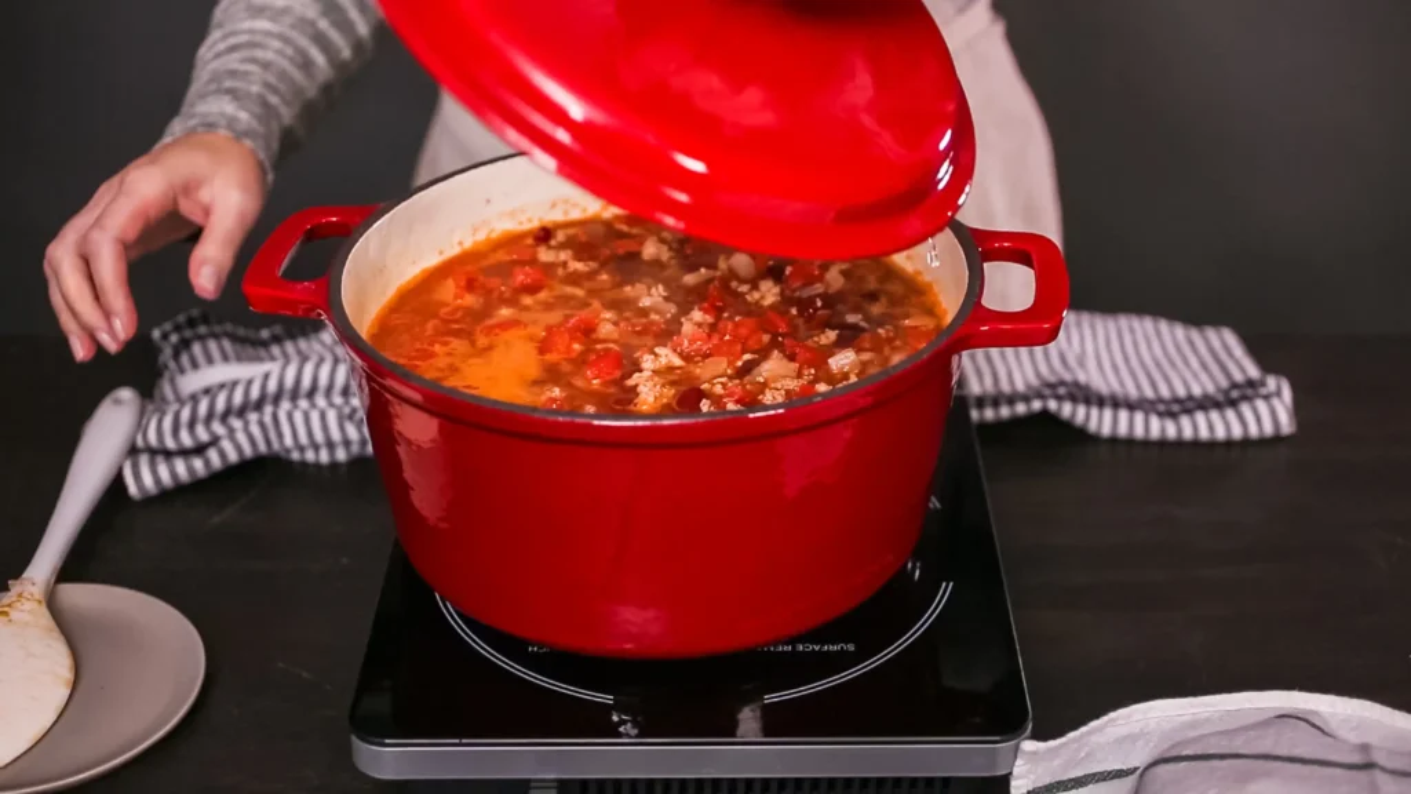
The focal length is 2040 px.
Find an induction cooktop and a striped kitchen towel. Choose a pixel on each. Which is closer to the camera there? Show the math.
Induction cooktop: pixel (722, 705), depth ≈ 82.6 cm
Striped kitchen towel: pixel (1054, 379), depth ≈ 109.9 cm
Compare the depths: 82.6 < 109.9
Answer: induction cooktop
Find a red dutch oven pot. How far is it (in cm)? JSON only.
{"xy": [645, 479], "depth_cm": 76.8}
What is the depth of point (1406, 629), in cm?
93.8
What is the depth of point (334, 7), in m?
1.115
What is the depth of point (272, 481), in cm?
105.2
